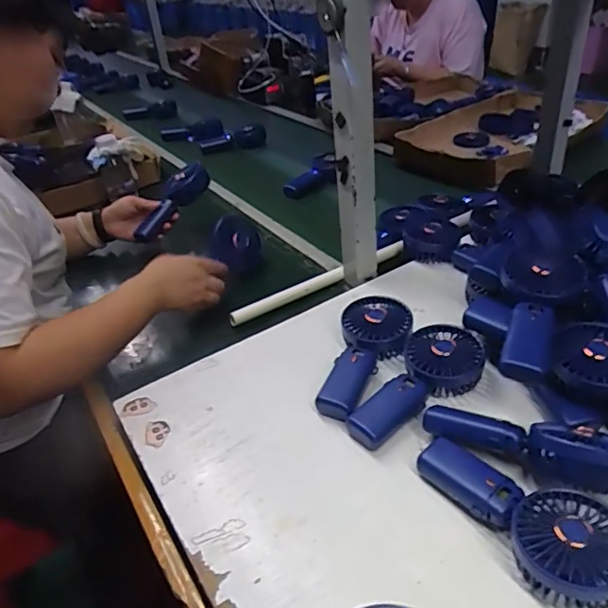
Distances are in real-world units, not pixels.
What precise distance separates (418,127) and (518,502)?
46.98 inches

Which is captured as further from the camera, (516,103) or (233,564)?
(516,103)

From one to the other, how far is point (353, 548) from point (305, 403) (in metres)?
0.17

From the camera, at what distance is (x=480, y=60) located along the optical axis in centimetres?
208.7

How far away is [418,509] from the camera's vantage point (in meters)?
0.48

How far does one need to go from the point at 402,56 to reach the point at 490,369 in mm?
1985

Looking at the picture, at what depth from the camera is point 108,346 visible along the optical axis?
0.70 m

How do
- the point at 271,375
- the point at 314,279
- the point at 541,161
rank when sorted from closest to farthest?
the point at 271,375 → the point at 314,279 → the point at 541,161

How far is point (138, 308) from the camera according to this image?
728 mm

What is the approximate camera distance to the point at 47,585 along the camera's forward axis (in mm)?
1068

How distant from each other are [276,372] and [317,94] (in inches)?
63.74

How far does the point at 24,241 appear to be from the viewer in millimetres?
635

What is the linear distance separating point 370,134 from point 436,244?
223mm

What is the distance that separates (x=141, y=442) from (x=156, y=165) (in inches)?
38.49

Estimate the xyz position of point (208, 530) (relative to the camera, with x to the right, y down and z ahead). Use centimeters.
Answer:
(-8.8, 20.8, 48.7)

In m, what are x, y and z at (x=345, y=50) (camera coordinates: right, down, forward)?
(0.049, -0.300, 0.626)

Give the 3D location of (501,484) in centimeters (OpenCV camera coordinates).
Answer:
(17.4, 15.9, 46.4)

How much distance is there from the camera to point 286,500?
1.652ft

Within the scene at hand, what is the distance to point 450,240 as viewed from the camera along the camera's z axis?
82.3 centimetres

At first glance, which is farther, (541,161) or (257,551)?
(541,161)

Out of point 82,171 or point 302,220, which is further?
point 82,171

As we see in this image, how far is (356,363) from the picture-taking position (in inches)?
24.16

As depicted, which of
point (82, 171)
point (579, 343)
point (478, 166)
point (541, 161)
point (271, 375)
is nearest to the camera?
point (579, 343)
